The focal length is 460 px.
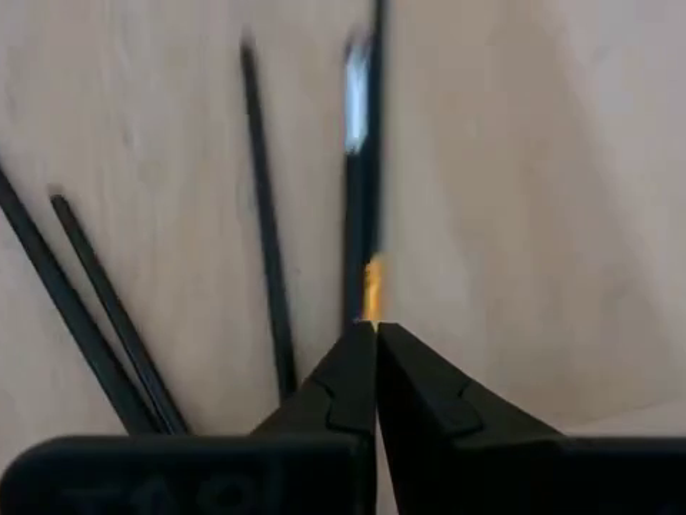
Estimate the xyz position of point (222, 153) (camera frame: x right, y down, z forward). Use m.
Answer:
(-0.036, -0.031, 0.137)

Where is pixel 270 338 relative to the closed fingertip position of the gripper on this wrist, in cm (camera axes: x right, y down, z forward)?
(-2.5, 0.3, 1.3)

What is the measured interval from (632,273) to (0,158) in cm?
18.7

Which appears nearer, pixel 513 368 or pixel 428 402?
pixel 428 402

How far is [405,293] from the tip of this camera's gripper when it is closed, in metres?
0.02

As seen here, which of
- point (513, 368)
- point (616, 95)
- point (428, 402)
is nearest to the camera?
point (428, 402)

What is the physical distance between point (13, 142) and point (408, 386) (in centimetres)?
14.0

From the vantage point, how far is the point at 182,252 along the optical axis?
0.423 feet

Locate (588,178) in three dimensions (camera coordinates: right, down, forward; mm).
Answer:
(70, -23, 136)

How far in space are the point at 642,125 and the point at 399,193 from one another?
7.6 centimetres

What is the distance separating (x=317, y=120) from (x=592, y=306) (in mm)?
93

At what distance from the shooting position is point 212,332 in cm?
12.3

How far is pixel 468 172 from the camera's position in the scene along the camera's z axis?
13.6 centimetres

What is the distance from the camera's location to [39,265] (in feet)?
0.41

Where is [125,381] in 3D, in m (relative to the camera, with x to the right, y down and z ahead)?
(-0.058, 0.033, 0.119)

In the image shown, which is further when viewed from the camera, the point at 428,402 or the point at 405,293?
the point at 405,293

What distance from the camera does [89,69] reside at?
0.14 meters

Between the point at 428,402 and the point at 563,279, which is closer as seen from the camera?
the point at 428,402

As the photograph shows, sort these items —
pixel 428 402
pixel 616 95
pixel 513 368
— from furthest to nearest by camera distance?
1. pixel 616 95
2. pixel 513 368
3. pixel 428 402

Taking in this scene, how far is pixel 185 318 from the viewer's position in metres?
0.12

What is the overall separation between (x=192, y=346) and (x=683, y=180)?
14.6 centimetres

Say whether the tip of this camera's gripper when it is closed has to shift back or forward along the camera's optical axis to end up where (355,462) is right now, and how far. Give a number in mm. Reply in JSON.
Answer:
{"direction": "back", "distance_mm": 75}

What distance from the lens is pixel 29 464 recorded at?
0.03 metres

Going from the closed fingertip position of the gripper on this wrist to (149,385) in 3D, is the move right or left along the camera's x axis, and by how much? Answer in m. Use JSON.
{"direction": "left", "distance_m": 0.056}

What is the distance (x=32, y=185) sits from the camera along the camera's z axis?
134 millimetres

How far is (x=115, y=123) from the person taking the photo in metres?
0.14
